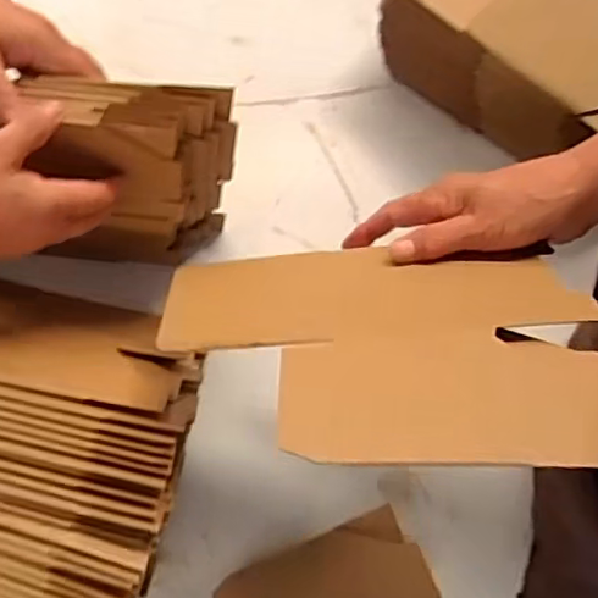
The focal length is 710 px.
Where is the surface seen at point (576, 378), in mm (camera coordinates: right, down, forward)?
(136, 41, 390)

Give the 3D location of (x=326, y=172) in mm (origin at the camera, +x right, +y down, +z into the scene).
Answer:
(21, -121, 694)

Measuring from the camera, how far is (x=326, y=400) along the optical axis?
14.79 inches

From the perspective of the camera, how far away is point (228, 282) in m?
0.476

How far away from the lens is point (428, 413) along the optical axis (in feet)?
1.199

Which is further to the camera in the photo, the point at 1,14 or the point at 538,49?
the point at 538,49

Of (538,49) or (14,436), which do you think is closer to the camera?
(14,436)

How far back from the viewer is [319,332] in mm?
419

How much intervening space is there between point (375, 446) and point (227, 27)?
513mm

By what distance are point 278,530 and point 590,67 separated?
1.470 ft

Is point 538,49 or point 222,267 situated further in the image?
point 538,49

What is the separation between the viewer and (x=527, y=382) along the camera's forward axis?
381mm

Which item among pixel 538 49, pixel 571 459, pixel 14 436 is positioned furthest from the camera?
pixel 538 49

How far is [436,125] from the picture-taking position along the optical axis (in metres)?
0.717

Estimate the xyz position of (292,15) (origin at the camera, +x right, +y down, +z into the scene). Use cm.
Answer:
(-1.1, -28.8, 73.0)

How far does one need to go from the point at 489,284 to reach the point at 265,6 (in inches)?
16.76

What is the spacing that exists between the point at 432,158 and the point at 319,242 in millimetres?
137

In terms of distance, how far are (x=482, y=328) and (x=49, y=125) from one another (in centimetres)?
29.3

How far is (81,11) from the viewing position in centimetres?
68.4

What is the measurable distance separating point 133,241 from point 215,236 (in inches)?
3.32

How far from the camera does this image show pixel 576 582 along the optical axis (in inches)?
21.87

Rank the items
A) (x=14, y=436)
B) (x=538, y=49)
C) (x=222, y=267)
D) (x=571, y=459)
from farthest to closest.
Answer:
(x=538, y=49) → (x=222, y=267) → (x=14, y=436) → (x=571, y=459)

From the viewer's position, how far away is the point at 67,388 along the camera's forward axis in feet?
1.451
